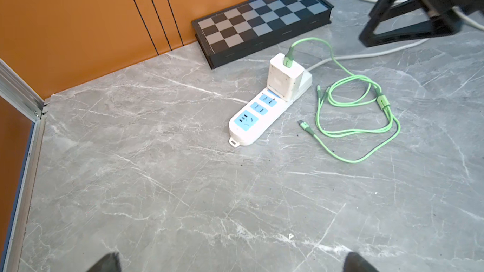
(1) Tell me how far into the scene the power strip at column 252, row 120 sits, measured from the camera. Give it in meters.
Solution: 0.408m
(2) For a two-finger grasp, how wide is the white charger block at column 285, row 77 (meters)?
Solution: 0.058m
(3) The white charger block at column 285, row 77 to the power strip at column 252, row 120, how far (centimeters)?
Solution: 8.7cm
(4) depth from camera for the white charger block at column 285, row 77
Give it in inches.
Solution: 15.2in
